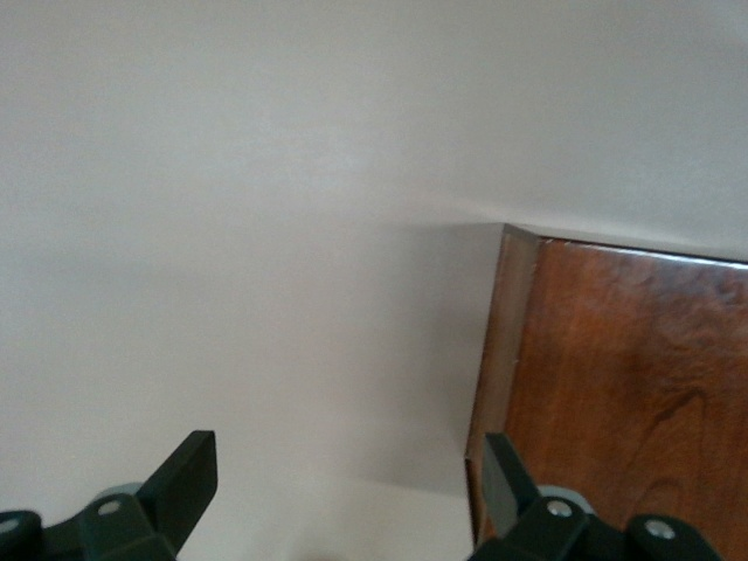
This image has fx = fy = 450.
**Question:** What's the straight-line gap from fingertip to the box at column 618, row 386 in m? Roughly is fine. Tell me briefly.
**Answer:** Roughly 0.33 m.

